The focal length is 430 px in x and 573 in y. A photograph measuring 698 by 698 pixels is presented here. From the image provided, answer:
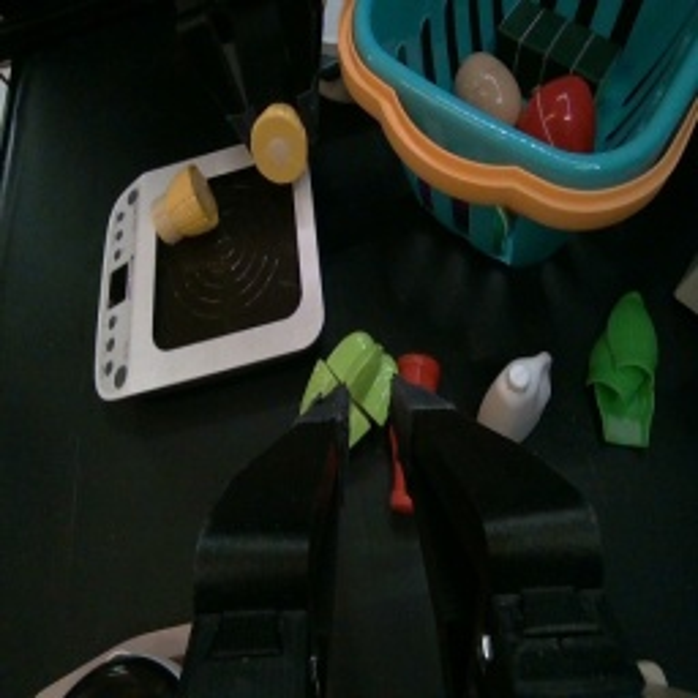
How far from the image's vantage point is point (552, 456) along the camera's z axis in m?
0.272

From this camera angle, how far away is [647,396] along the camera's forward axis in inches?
10.31

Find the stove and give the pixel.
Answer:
(132, 287)

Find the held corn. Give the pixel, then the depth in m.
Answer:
(279, 143), 0.286 m

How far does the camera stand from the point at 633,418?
263 mm

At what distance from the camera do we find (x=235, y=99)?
0.292 m

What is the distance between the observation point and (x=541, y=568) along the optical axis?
6.4 centimetres

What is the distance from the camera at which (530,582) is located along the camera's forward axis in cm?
6.5

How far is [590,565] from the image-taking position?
6.4 cm

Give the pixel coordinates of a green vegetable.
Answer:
[625,369]

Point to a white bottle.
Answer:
(511,399)

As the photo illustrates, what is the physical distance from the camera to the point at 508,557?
0.212ft
